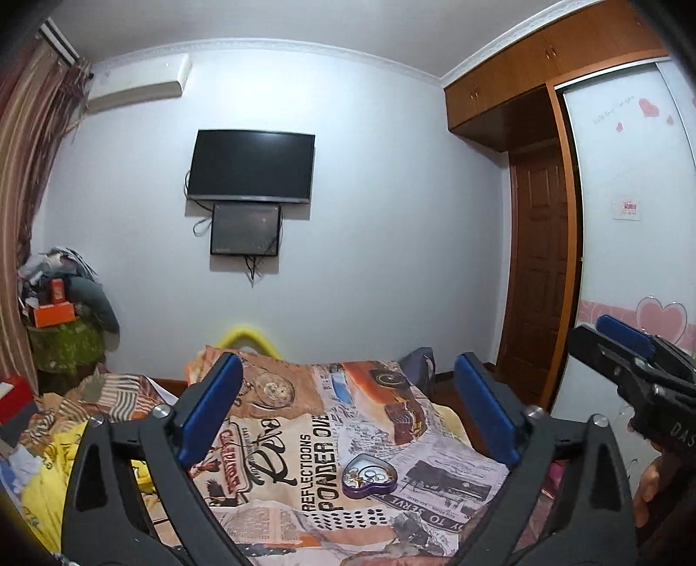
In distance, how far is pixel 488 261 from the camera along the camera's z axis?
207.4 centimetres

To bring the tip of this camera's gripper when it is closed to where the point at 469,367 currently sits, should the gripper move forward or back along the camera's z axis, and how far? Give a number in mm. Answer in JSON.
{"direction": "back", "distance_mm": 27}

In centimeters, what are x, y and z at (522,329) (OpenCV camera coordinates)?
(145.0, 40.8, 186.8)

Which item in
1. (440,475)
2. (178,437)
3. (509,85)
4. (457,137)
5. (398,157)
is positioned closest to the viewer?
(178,437)

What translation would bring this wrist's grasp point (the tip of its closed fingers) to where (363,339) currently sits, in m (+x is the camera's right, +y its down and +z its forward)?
(0.097, 0.363, 1.638)

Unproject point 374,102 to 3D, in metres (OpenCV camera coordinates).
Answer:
(0.189, -1.287, 1.626)

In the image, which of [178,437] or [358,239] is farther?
[358,239]

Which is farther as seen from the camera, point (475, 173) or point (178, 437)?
point (475, 173)

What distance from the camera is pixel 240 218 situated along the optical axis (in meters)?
1.381

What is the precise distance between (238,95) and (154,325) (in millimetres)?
1580

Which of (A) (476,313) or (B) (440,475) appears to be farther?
(A) (476,313)

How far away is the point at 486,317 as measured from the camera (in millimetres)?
2132

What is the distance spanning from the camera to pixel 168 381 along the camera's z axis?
2.783ft

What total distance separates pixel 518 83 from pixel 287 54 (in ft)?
5.188

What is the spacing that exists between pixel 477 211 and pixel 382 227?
0.916 metres

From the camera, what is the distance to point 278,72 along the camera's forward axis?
139.0 cm

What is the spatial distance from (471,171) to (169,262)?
7.637ft

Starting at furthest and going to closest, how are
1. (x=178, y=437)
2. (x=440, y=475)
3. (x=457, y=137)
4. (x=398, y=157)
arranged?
(x=457, y=137)
(x=398, y=157)
(x=440, y=475)
(x=178, y=437)

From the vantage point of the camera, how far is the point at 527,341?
5.873ft

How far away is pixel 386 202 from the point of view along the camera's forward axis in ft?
5.663

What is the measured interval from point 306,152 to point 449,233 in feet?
3.882

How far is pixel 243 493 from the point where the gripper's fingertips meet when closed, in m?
0.411

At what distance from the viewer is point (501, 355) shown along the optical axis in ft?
6.796

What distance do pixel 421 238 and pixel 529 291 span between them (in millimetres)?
1033

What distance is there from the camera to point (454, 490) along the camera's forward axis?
344mm

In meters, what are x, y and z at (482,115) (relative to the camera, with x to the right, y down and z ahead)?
(0.936, -1.158, 1.438)

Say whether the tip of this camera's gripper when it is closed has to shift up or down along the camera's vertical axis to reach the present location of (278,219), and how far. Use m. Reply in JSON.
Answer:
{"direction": "up", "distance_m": 0.380}
